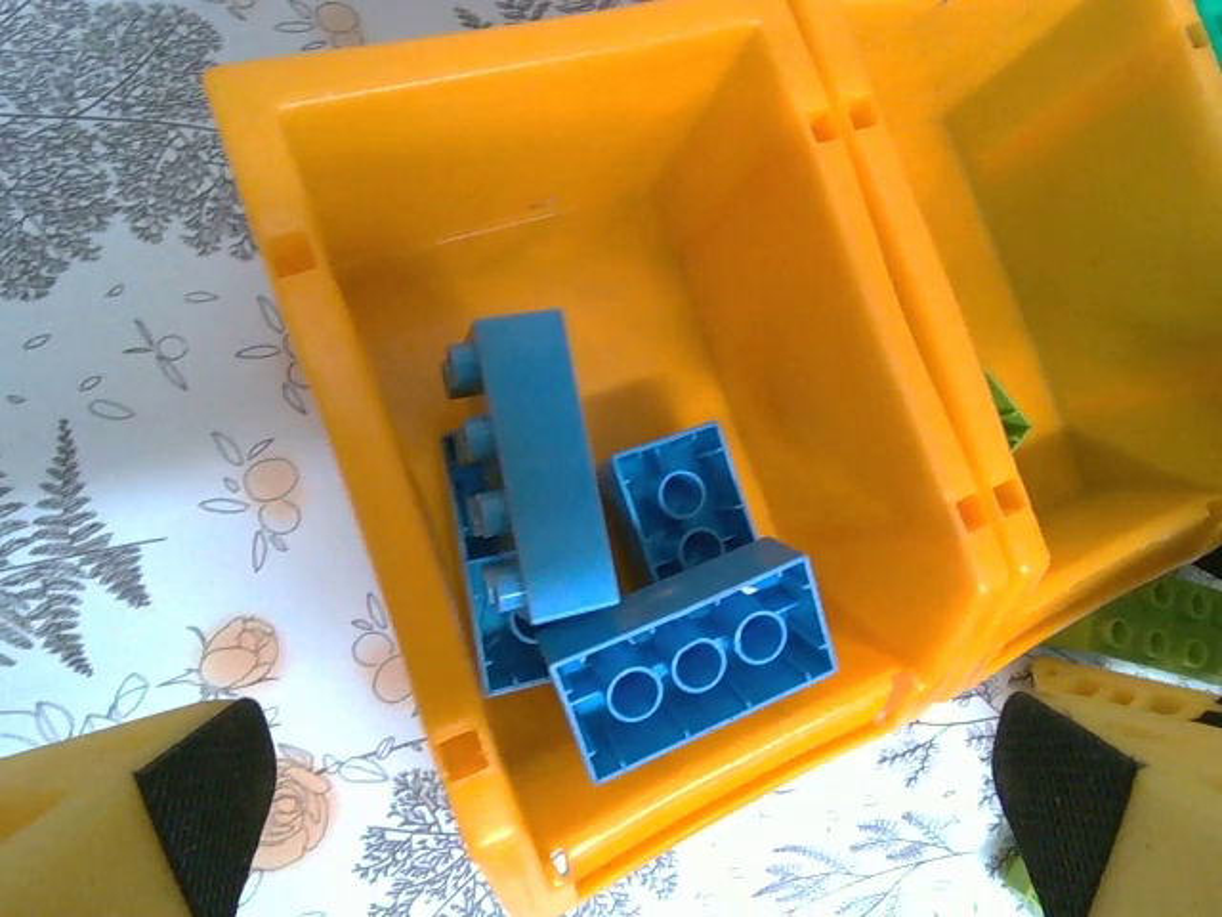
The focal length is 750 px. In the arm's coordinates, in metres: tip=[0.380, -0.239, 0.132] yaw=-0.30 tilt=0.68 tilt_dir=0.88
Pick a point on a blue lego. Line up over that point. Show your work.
Blue lego: pixel (722, 639)
Where the gripper would land: (520, 663)
Gap right in the image ~ 0.043 m
Gap up in the image ~ 0.006 m
Image right, in the arm's axes = (cos(yaw), sin(yaw)) = (cos(-0.30), sin(-0.30)) = (0.955, -0.296)
Image up, in the arm's axes = (-sin(yaw), cos(yaw)) = (0.296, 0.955)
Move = gap right * image right + gap up * image up = 0.043 * (0.955, -0.296) + 0.006 * (0.296, 0.955) = (0.043, -0.007) m
Goal = tip + move = (0.380, -0.239) + (0.043, -0.007) = (0.423, -0.246) m
Distance to move = sqrt(0.043**2 + (-0.007)**2) = 0.044 m
Lined up already (within 0.02 m)? 0.044 >= 0.02, so no
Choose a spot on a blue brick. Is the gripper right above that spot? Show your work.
Blue brick: pixel (676, 488)
Where the gripper would land: (520, 663)
Gap right in the image ~ 0.041 m
Gap up in the image ~ 0.043 m
Image right, in the arm's axes = (cos(yaw), sin(yaw)) = (cos(-0.30), sin(-0.30)) = (0.955, -0.296)
Image up, in the arm's axes = (-sin(yaw), cos(yaw)) = (0.296, 0.955)
Move = gap right * image right + gap up * image up = 0.041 * (0.955, -0.296) + 0.043 * (0.296, 0.955) = (0.052, 0.029) m
Goal = tip + move = (0.380, -0.239) + (0.052, 0.029) = (0.432, -0.210) m
Distance to move = sqrt(0.052**2 + 0.029**2) = 0.060 m
Lined up (within 0.02 m)? 0.060 >= 0.02, so no
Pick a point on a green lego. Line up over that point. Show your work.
Green lego: pixel (1165, 625)
Where the gripper would land: (520, 663)
Gap right in the image ~ 0.215 m
Gap up in the image ~ 0.003 m
Image right, in the arm's axes = (cos(yaw), sin(yaw)) = (cos(-0.30), sin(-0.30)) = (0.955, -0.296)
Image up, in the arm's axes = (-sin(yaw), cos(yaw)) = (0.296, 0.955)
Move = gap right * image right + gap up * image up = 0.215 * (0.955, -0.296) + 0.003 * (0.296, 0.955) = (0.206, -0.061) m
Goal = tip + move = (0.380, -0.239) + (0.206, -0.061) = (0.586, -0.300) m
Distance to move = sqrt(0.206**2 + (-0.061)**2) = 0.215 m
Lined up already (within 0.02 m)? 0.215 >= 0.02, so no
